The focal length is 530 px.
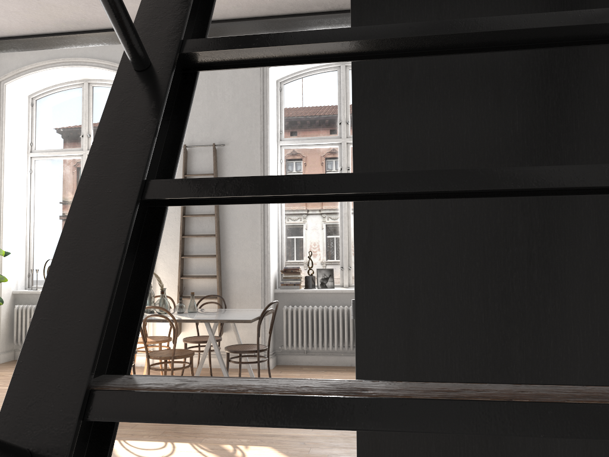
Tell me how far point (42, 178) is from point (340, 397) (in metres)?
8.12

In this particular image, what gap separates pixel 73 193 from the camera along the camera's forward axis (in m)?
7.49

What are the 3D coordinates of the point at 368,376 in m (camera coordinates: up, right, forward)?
(-0.31, 0.14, 1.16)

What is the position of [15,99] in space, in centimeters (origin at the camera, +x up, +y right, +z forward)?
(187, -402, 735)

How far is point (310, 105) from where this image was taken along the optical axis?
23.1 ft

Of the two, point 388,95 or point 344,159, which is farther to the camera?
point 344,159

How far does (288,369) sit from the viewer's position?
6400 mm

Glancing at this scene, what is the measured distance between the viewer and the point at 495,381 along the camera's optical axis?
3.67ft

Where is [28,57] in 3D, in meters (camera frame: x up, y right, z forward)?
(2.37, -3.74, 7.14)

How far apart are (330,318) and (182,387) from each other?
6.02 metres

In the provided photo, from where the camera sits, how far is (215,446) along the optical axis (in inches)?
147

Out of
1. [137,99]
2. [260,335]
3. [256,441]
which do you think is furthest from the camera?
[260,335]

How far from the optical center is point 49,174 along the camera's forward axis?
7.56 meters

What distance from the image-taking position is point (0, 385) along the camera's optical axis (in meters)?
5.70

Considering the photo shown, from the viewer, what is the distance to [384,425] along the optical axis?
44 centimetres

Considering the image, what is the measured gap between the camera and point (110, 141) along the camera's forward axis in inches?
25.4

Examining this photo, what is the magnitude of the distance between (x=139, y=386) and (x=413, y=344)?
29.9 inches

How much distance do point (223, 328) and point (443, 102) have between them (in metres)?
5.73

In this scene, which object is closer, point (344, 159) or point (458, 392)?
point (458, 392)

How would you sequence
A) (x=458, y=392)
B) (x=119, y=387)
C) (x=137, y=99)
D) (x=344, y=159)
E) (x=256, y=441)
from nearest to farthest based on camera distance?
(x=458, y=392) → (x=119, y=387) → (x=137, y=99) → (x=256, y=441) → (x=344, y=159)

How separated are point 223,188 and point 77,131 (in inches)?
305

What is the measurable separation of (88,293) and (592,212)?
1.01 metres

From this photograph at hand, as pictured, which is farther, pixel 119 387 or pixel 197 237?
pixel 197 237
